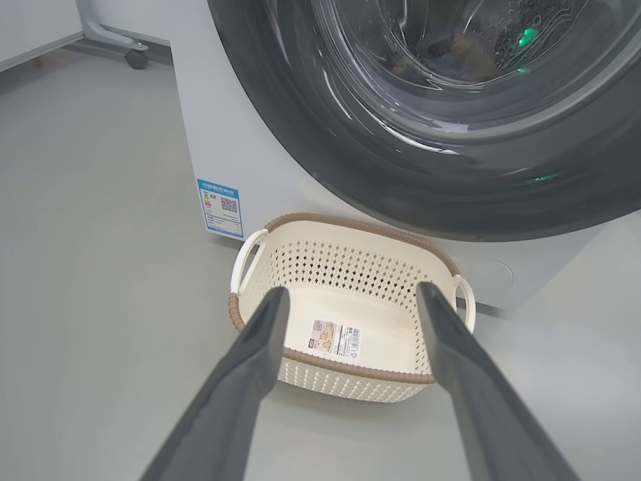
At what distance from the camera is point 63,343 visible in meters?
0.41

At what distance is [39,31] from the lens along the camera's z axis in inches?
31.32

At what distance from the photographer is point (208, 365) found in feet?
1.45

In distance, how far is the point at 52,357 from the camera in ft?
1.30

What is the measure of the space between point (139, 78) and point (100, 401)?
76.8 cm

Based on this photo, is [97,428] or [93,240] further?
[93,240]

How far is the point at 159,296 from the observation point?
0.48 m

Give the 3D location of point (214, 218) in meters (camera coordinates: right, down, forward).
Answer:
(-0.161, -0.033, 0.519)

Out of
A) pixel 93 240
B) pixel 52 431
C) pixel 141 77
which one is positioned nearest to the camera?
pixel 52 431

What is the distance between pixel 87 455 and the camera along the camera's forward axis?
34.7 cm

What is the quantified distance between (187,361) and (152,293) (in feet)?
0.38

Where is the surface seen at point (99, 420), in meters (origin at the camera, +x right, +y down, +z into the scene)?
(-0.250, 0.204, 0.371)

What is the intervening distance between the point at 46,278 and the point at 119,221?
13.3cm

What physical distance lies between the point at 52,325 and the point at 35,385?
0.07 metres

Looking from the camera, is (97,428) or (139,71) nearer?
(97,428)

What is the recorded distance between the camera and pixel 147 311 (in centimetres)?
46.5

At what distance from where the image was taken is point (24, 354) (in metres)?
0.39
